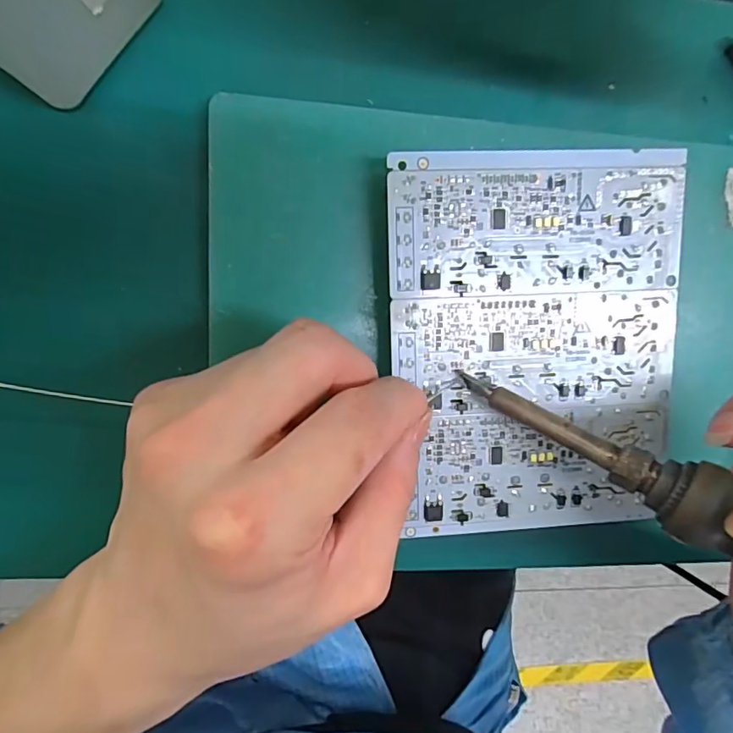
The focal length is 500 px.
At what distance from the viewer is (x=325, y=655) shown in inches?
13.28

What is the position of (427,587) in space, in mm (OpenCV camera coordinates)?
(46, 165, 373)

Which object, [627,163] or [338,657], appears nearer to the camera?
[627,163]

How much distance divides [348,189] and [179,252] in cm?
6.5

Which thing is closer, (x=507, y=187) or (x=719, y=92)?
(x=507, y=187)

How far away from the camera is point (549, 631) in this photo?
1.077 metres

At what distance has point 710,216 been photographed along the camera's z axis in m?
0.205

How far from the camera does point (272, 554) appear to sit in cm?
11.0

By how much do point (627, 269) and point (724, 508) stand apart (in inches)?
3.46

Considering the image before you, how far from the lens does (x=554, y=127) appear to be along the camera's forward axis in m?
0.191

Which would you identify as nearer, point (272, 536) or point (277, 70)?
point (272, 536)

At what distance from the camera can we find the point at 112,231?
0.596 ft

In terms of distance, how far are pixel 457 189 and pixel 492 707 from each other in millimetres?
407

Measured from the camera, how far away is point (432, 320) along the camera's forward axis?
0.576ft

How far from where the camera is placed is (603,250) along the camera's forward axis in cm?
17.7

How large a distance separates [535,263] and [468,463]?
0.076 meters

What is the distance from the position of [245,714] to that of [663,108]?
399mm

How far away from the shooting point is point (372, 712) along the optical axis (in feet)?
1.094

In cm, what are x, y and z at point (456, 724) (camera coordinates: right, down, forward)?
(6.5, 26.0, 36.4)

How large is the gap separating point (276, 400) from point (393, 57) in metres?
0.136

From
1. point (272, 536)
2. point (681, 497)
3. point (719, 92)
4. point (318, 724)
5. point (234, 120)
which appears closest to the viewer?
point (272, 536)

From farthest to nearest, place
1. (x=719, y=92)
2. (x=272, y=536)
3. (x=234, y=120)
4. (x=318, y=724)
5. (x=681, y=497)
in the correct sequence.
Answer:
(x=318, y=724), (x=719, y=92), (x=234, y=120), (x=681, y=497), (x=272, y=536)

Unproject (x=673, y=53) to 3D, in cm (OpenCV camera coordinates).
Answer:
(12.0, -12.2, 19.6)
